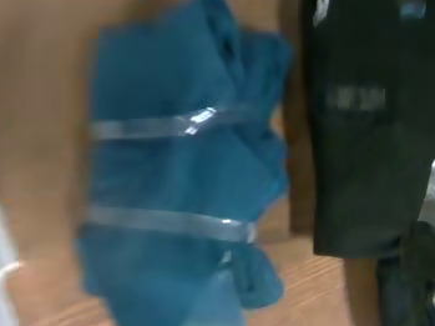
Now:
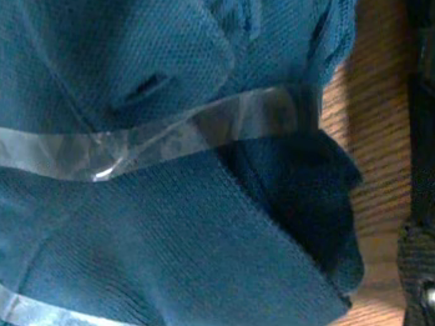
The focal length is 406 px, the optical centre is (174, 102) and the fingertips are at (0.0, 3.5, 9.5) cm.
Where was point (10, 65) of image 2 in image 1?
[145, 93]
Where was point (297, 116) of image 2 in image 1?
[261, 116]
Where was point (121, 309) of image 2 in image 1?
[182, 204]
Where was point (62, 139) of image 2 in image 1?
[167, 118]
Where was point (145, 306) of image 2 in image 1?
[191, 197]
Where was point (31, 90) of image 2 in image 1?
[153, 99]
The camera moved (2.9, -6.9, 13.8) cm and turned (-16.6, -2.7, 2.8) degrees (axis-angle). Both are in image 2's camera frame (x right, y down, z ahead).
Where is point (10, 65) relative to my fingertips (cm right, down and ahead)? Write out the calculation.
Match in image 1: (145, 93)
Lens distortion: small
Without the rotation = (145, 93) rotated by (16.6, 2.7, -2.8) degrees = (160, -28)
Disparity in x = 160 - 10 = 150 px
Pixels from centre = 160 - 174 = -14 px
Depth = (focal length * move right - pixels from centre * move ahead) / disparity = (406 * 2.9 - (-14) * 13.8) / 150 = (1177.4 - (-193.2)) / 150 = 1370.6 / 150 = 9.1 cm
Right of the camera = (x - centre x) * depth / focal length = (10 - 174) * 9.1 / 406 = -3.7 cm
Down from the camera = (y - centre y) * depth / focal length = (65 - 102) * 9.1 / 406 = -0.8 cm
Offset = (right, down, depth) - fingertips = (-3.7, -0.8, 9.1) - (0.0, 3.5, 9.5) = (-3.7, -4.3, -0.4) cm
Would closing now pinch that exact spot? no
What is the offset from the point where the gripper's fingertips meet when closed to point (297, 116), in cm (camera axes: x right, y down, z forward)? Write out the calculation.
Match in image 1: (261, 116)
Lens distortion: small
Without the rotation = (261, 116) rotated by (16.6, 2.7, -2.8) degrees = (282, -10)
Disparity in y = -10 - 116 = -126 px
Pixels from centre = -10 - 102 = -112 px
Depth = (focal length * move down - pixels from centre * move ahead) / disparity = (406 * (-6.9) - (-112) * 13.8) / (-126) = (-2801.4 - (-1545.6)) / (-126) = -1255.8 / (-126) = 10.0 cm
Right of the camera = (x - centre x) * depth / focal length = (297 - 174) * 10.0 / 406 = 3.0 cm
Down from the camera = (y - centre y) * depth / focal length = (116 - 102) * 10.0 / 406 = 0.3 cm
Offset = (right, down, depth) - fingertips = (3.0, 0.3, 10.0) - (0.0, 3.5, 9.5) = (3.0, -3.2, 0.5) cm
Would closing now pinch that exact spot? no
